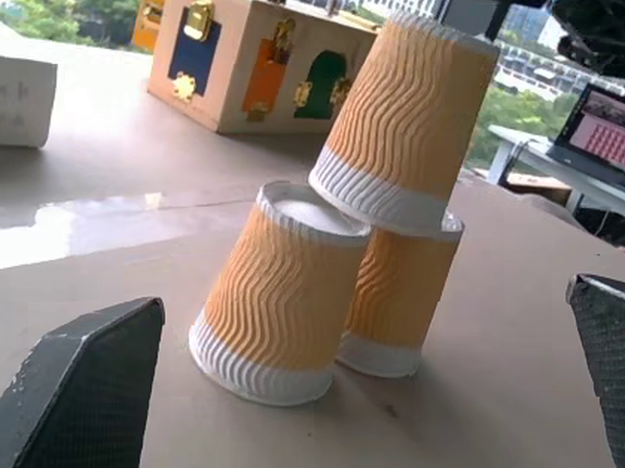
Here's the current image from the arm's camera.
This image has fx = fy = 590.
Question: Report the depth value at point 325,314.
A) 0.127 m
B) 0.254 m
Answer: B

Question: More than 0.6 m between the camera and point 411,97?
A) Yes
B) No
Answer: B

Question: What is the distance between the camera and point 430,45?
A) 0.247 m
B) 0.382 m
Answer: A

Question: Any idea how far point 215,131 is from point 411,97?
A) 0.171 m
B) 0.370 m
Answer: B

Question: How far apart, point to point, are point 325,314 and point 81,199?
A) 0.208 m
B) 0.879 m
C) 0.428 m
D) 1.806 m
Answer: A

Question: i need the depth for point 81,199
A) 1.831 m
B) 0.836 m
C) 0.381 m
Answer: C

